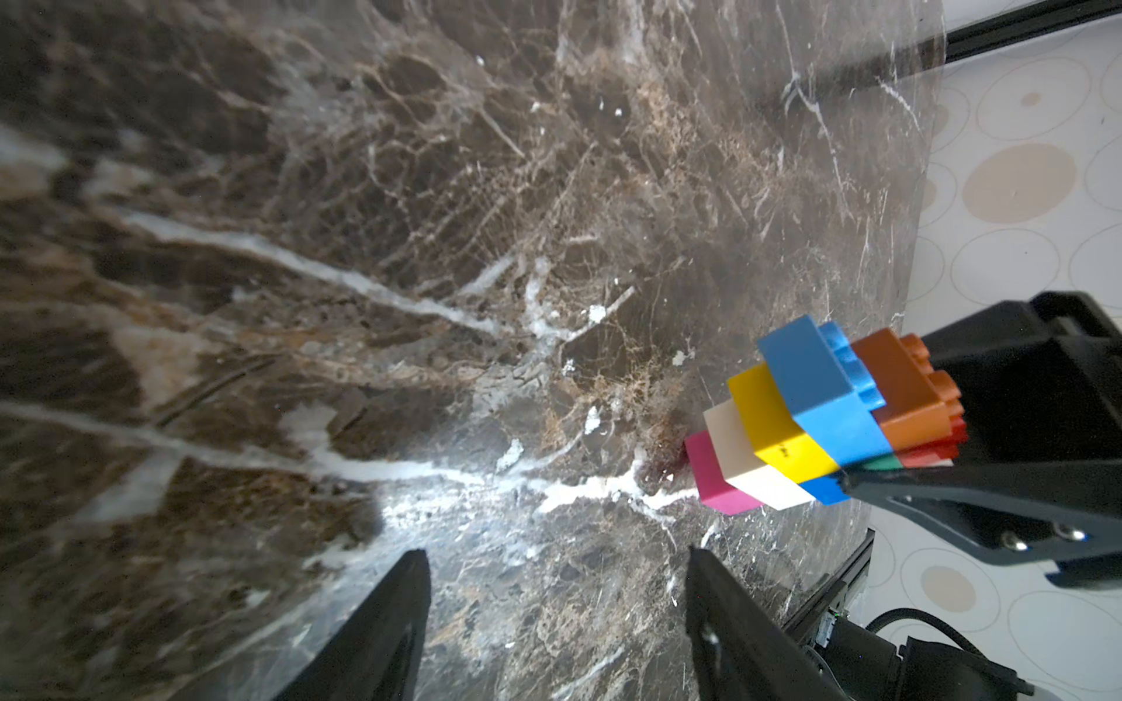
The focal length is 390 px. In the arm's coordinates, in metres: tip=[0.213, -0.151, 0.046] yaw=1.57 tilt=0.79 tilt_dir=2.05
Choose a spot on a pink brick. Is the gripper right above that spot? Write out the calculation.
Pink brick: pixel (722, 498)
Spot straight below the gripper: (474, 508)
Offset right in the image ≈ 0.114 m
Offset up in the image ≈ -0.026 m (measured parallel to the ground, though from here the point appears above the landing spot)
Image right, in the arm's axes = (cos(yaw), sin(yaw)) = (cos(1.57), sin(1.57)) = (0.001, 1.000)
Image up, in the arm's axes = (-sin(yaw), cos(yaw)) = (-1.000, 0.001)
Move = offset right * image right + offset up * image up = 0.114 * (0.001, 1.000) + (-0.026) * (-1.000, 0.001) = (0.026, 0.114) m
Goal = tip + move = (0.213, -0.151) + (0.026, 0.114) = (0.239, -0.037) m
Distance to move = sqrt(0.026^2 + 0.114^2) = 0.117 m
Lined up (within 0.02 m)? 0.117 >= 0.02, so no
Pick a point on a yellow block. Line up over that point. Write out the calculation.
Yellow block: pixel (785, 446)
Spot straight below the gripper: (474, 508)
Offset right in the image ≈ 0.103 m
Offset up in the image ≈ 0.008 m
Image right, in the arm's axes = (cos(yaw), sin(yaw)) = (cos(1.57), sin(1.57)) = (0.001, 1.000)
Image up, in the arm's axes = (-sin(yaw), cos(yaw)) = (-1.000, 0.001)
Move = offset right * image right + offset up * image up = 0.103 * (0.001, 1.000) + 0.008 * (-1.000, 0.001) = (-0.008, 0.103) m
Goal = tip + move = (0.213, -0.151) + (-0.008, 0.103) = (0.205, -0.048) m
Distance to move = sqrt((-0.008)^2 + 0.103^2) = 0.103 m
Lined up to begin with (within 0.02 m)? 0.103 >= 0.02, so no
